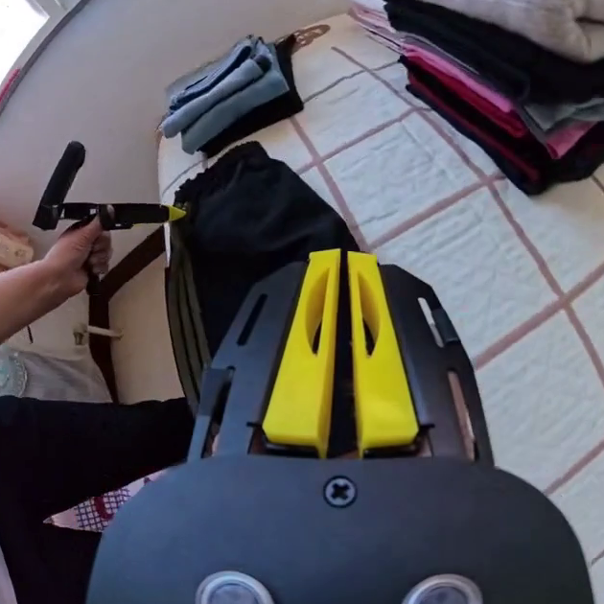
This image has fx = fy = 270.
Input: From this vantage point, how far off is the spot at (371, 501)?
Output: 4.4 centimetres
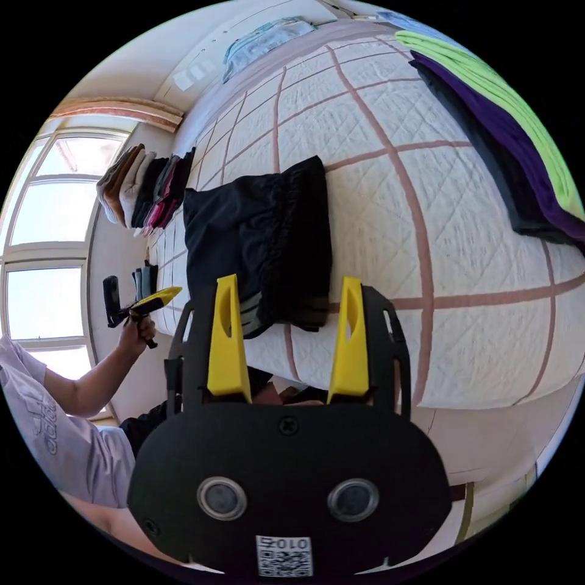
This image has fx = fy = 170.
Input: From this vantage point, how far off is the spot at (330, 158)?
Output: 19.5 centimetres
